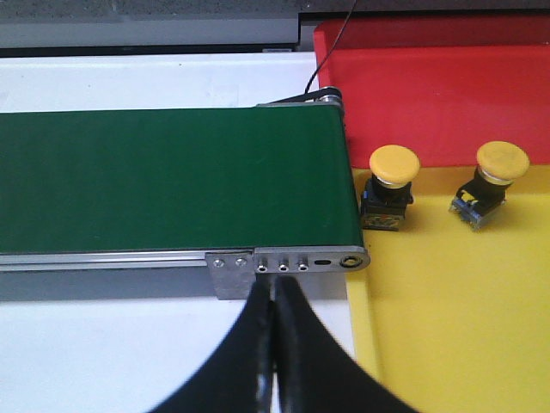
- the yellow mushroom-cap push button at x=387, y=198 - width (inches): 1.4
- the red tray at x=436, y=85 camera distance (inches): 19.9
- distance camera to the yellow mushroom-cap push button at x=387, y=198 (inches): 13.6
